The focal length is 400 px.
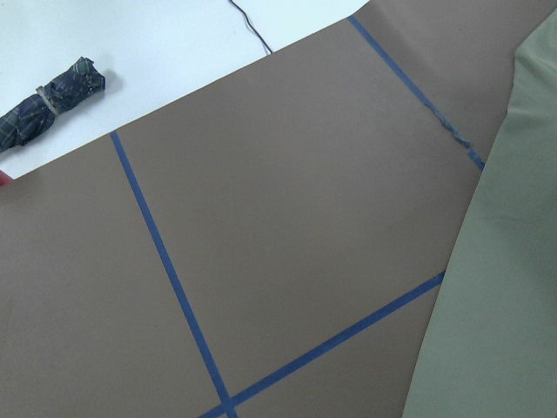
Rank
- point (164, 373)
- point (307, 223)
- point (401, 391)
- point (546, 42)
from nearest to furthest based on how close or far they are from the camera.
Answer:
point (401, 391) → point (164, 373) → point (307, 223) → point (546, 42)

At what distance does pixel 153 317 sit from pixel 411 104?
43.3 cm

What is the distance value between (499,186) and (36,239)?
0.592 metres

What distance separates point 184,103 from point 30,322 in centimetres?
35.0

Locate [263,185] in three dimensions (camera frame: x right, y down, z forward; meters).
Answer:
(-0.020, -0.033, 0.527)

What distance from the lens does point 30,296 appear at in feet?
1.624

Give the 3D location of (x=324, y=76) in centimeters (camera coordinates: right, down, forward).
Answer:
(6.6, -19.7, 59.1)

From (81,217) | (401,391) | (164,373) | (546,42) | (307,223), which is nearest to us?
(401,391)

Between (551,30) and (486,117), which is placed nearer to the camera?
(486,117)

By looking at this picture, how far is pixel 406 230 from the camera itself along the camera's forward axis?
1.593 feet

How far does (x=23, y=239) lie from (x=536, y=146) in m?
0.673

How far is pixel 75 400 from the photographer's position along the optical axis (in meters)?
0.442

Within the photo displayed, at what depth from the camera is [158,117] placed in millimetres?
587

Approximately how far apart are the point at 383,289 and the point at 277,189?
0.180 meters

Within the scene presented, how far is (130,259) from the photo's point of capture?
0.503 meters

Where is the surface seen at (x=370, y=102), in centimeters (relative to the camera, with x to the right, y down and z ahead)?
(12.7, -15.2, 56.5)

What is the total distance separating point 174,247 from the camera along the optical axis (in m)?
0.504

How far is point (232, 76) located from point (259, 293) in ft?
1.083

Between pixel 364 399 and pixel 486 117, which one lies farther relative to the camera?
pixel 486 117

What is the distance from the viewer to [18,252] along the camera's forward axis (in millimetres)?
521

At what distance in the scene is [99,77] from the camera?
73.4cm

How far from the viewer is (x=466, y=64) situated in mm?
576
